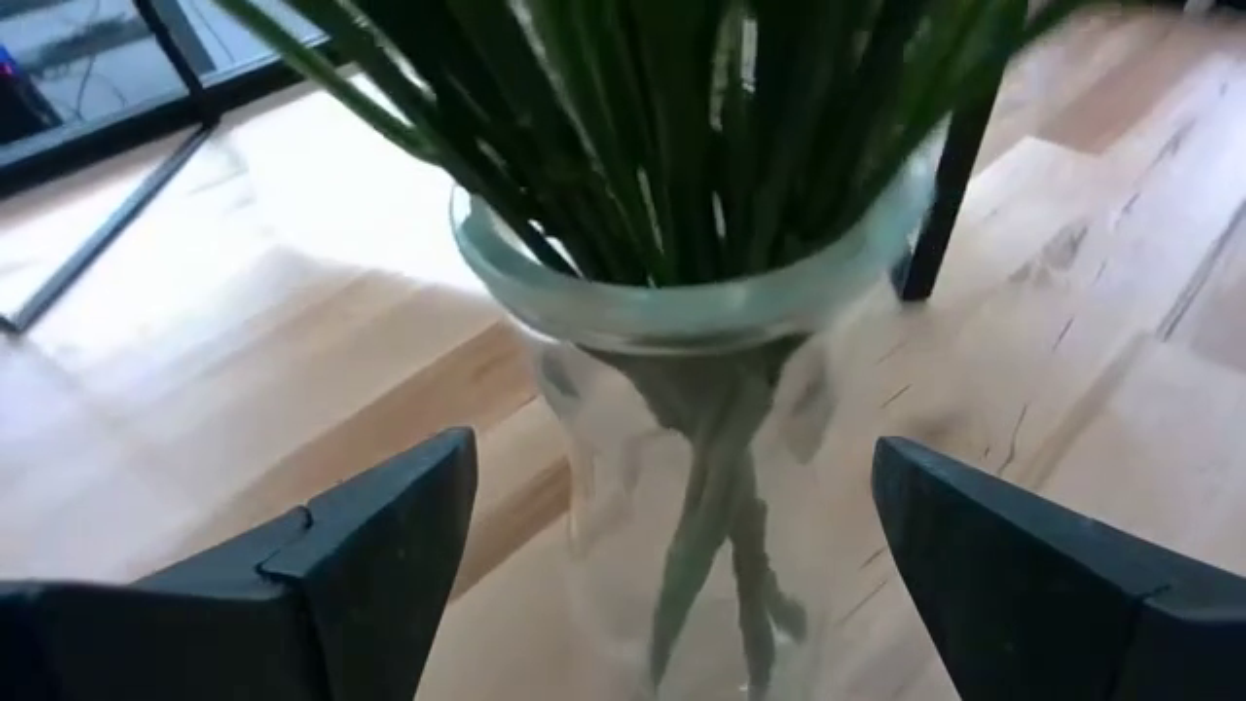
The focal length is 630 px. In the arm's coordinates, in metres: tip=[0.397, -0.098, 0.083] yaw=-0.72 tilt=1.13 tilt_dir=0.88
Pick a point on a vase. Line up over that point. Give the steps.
Vase: pixel (703, 622)
Where the gripper would land: (680, 641)
Offset right in the image: about 0.007 m
Offset up in the image: about 0.005 m
Image right, in the arm's axes = (cos(yaw), sin(yaw)) = (cos(-0.72), sin(-0.72)) = (0.752, -0.659)
Image up, in the arm's axes = (-sin(yaw), cos(yaw)) = (0.659, 0.752)
Move = offset right * image right + offset up * image up = 0.007 * (0.752, -0.659) + 0.005 * (0.659, 0.752) = (0.009, -0.001) m
New position = tip + move = (0.397, -0.098) + (0.009, -0.001) = (0.406, -0.099) m
Distance to move = sqrt(0.009^2 + (-0.001)^2) = 0.009 m
Lined up before moving (within 0.02 m)? 0.009 < 0.02, so yes
